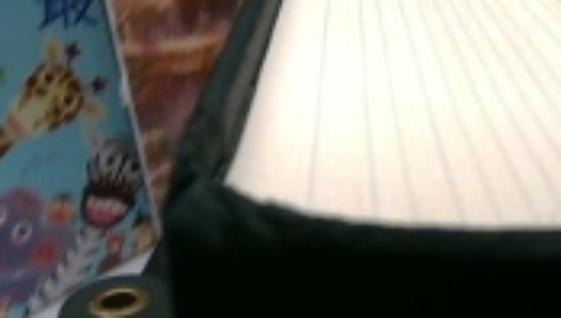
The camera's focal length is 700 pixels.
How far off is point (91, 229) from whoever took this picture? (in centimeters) roughly 37.7 cm
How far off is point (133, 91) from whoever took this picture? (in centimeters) roughly 29.9 cm
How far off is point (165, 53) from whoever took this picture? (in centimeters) roughly 30.6 cm
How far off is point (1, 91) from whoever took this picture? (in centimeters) roughly 32.4 cm
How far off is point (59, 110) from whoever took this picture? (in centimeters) roughly 34.5 cm
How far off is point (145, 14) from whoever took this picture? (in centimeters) roughly 29.5 cm
